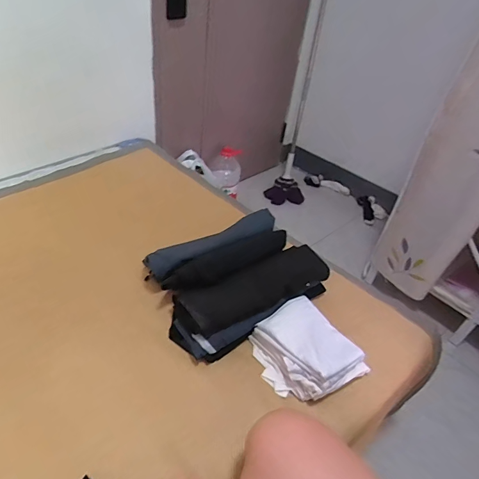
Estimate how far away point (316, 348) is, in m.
0.691
